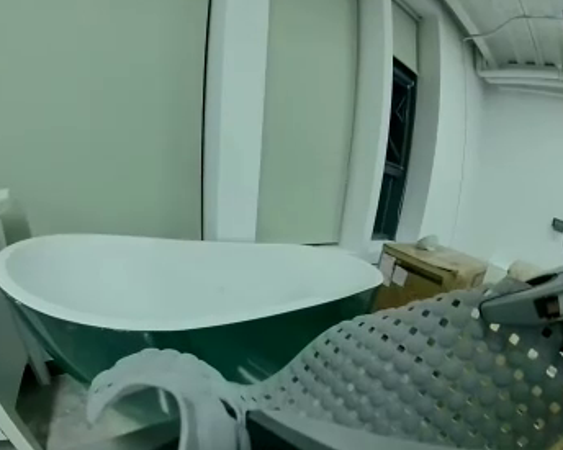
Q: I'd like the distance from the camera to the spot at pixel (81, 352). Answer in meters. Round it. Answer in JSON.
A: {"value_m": 0.25}
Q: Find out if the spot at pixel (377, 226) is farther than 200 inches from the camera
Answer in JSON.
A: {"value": false}
